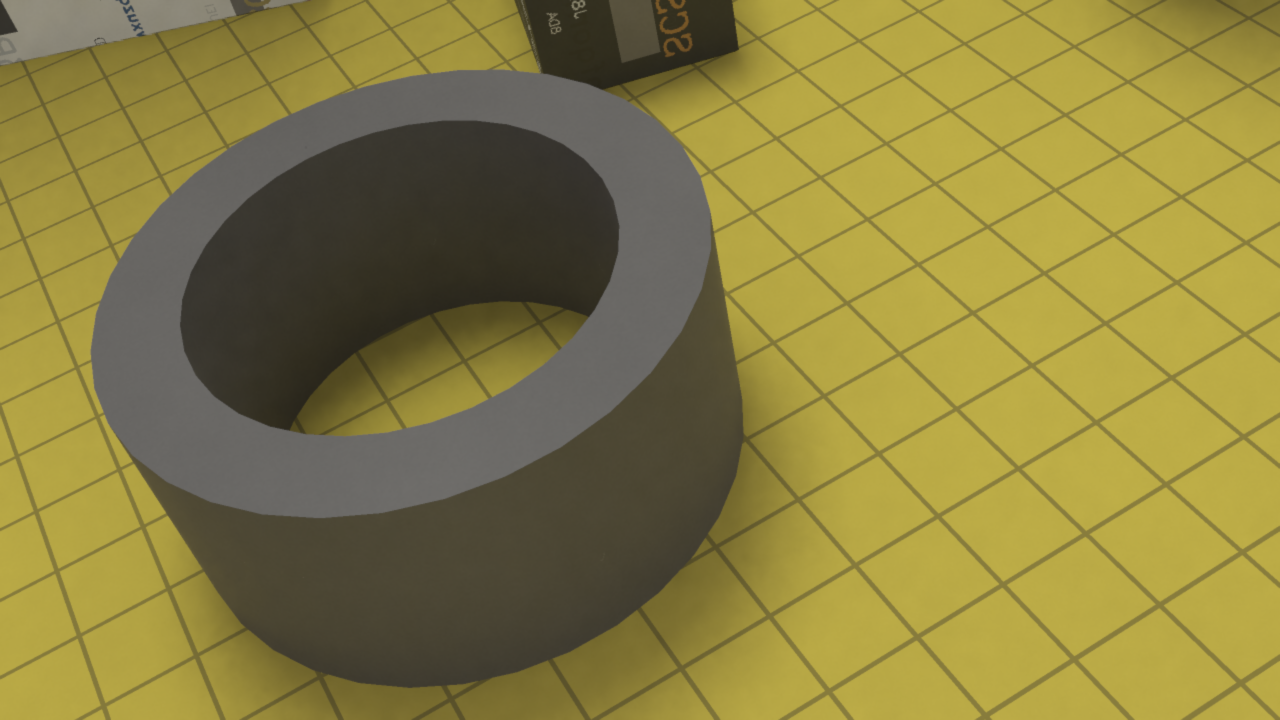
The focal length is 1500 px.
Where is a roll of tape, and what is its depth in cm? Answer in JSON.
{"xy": [482, 488], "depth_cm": 21.7}
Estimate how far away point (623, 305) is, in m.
0.24
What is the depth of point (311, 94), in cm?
37.6
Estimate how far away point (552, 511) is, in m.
0.23
